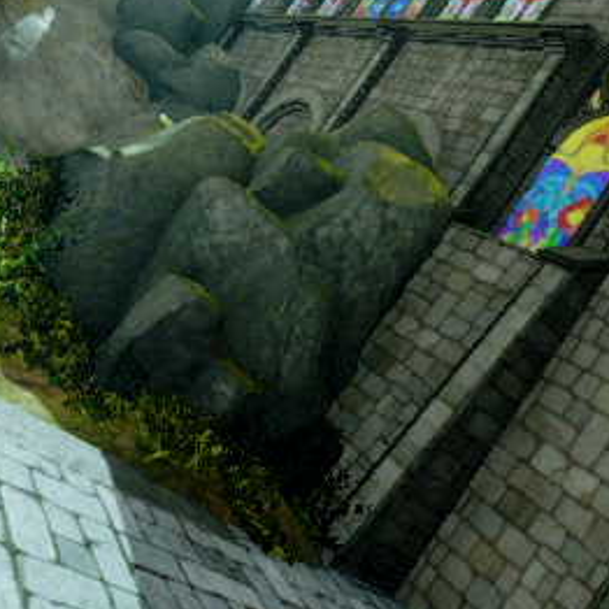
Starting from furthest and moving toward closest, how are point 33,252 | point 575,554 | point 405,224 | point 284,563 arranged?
point 33,252
point 405,224
point 575,554
point 284,563

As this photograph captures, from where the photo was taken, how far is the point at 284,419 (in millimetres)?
12376

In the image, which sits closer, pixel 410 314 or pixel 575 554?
pixel 575 554

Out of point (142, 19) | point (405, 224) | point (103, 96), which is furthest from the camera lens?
point (142, 19)

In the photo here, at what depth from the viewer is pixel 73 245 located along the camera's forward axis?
14162mm

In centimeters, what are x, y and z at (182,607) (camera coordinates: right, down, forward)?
(-113, 266, 712)

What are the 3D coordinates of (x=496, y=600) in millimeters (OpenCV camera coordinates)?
(2627, 4036, 11484)

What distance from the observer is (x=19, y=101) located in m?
16.9

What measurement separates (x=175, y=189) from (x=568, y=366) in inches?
308

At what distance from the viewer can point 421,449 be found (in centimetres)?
1189

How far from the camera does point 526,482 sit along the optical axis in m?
12.0

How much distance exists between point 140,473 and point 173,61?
17.1 metres

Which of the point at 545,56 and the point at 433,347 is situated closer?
the point at 433,347

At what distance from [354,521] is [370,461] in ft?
4.35

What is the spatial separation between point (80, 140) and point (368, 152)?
8.14 m

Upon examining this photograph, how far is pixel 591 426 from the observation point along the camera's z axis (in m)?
11.7

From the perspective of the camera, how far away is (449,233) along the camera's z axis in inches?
580

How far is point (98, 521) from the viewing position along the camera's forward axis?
742cm

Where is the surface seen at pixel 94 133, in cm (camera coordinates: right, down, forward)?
(-564, -459, 1898)

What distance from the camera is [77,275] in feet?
45.4

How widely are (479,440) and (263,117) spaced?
13641 mm

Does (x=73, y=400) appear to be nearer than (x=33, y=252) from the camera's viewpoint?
Yes

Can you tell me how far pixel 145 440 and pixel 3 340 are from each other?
3267 millimetres
